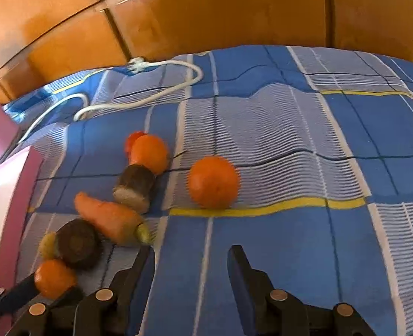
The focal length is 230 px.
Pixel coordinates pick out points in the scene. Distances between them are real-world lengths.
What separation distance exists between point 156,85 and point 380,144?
0.29 metres

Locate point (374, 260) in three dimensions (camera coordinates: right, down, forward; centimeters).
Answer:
(11.6, 5.9, 11.5)

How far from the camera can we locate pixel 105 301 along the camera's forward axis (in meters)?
0.06

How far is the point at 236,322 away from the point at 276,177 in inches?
4.36

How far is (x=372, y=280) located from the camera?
10.7cm

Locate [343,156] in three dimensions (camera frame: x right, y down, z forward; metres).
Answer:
(0.122, -0.013, 0.179)

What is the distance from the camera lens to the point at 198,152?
0.22 metres

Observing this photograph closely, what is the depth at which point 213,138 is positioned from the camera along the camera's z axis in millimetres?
224

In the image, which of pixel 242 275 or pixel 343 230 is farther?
pixel 343 230

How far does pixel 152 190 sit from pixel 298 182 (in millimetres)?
115

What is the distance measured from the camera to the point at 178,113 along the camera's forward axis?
0.25 meters

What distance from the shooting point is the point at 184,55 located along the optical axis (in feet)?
1.17

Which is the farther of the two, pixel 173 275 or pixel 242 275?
pixel 173 275

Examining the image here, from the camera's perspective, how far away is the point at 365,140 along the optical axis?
0.612ft

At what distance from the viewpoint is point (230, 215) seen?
0.548 feet

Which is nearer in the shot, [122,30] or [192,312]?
[192,312]

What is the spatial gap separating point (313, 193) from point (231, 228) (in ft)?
0.22
